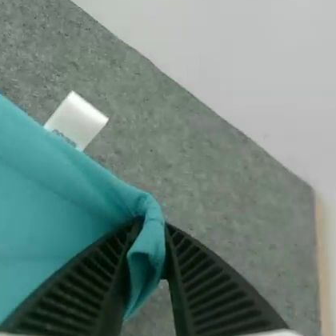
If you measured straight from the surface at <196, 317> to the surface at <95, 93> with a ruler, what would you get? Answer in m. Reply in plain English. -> The estimated distance from the surface at <95, 93> to the surface at <196, 317> is 0.379 m.
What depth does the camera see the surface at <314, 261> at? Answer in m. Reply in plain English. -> The surface at <314, 261> is at a depth of 0.562 m.
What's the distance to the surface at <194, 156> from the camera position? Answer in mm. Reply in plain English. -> From where the picture was taken, the surface at <194, 156> is about 493 mm away.
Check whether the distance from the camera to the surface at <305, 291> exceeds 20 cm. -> Yep.
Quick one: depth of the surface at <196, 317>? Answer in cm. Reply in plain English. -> Seen from the camera, the surface at <196, 317> lies at a depth of 8.5 cm.
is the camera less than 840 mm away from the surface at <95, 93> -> Yep.
